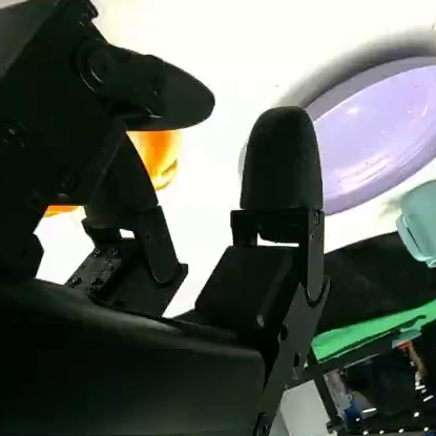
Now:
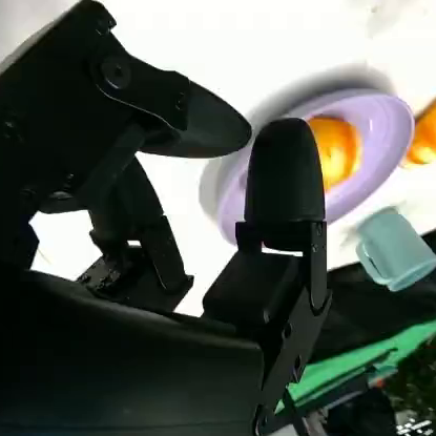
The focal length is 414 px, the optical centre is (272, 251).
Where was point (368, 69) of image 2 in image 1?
[435, 33]
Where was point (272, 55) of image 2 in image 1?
[329, 19]
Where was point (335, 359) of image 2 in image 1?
[361, 324]
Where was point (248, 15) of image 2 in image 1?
out of view
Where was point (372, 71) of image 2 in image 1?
out of view
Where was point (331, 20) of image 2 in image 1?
out of view
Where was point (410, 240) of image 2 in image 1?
out of view
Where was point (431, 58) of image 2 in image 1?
out of view
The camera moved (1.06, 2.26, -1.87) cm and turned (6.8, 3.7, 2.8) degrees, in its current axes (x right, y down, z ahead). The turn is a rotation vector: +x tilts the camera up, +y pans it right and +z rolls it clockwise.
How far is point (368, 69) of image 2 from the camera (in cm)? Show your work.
Same point in image 1: (435, 33)
Lens distortion: small
With the camera's turn undone = (435, 33) rotated by (-6.8, -3.7, -2.8) degrees = (388, 90)
Shift in y = 90 - 69 = 21 px
Pixels from centre = 90 - 251 = -161 px
Depth = (focal length * move down - pixels from centre * move ahead) / shift = (414 * 2.26 - (-161) * (-1.87)) / 21 = (935.64 - 301.07) / 21 = 634.57 / 21 = 30.2 cm
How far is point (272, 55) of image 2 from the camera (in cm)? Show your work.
Same point in image 1: (329, 19)
Lens distortion: small
With the camera's turn undone = (329, 19) rotated by (-6.8, -3.7, -2.8) degrees = (290, 79)
Shift in y = 79 - 55 = 24 px
Pixels from centre = 79 - 251 = -172 px
Depth = (focal length * move down - pixels from centre * move ahead) / shift = (414 * 2.26 - (-172) * (-1.87)) / 24 = (935.64 - 321.64) / 24 = 614 / 24 = 25.6 cm
